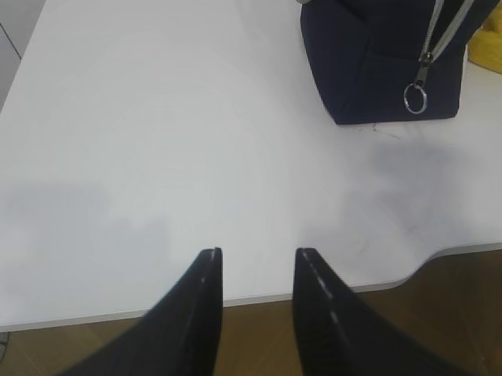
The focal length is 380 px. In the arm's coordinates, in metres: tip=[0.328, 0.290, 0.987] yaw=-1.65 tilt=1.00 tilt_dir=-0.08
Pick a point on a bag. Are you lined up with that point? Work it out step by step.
Bag: pixel (372, 48)
Spot straight below the gripper: below the image
Error right in the image ~ 0.108 m
Error up in the image ~ 0.268 m
Image right, in the arm's axes = (cos(yaw), sin(yaw)) = (cos(-1.65), sin(-1.65)) = (-0.079, -0.997)
Image up, in the arm's axes = (-sin(yaw), cos(yaw)) = (0.997, -0.079)
Move = error right * image right + error up * image up = 0.108 * (-0.079, -0.997) + 0.268 * (0.997, -0.079) = (0.259, -0.129) m
Target = tip + move = (0.328, 0.290) + (0.259, -0.129) = (0.587, 0.161) m
Length of the move = sqrt(0.259**2 + (-0.129)**2) = 0.289 m
Lined up (within 0.02 m)? 0.289 >= 0.02, so no
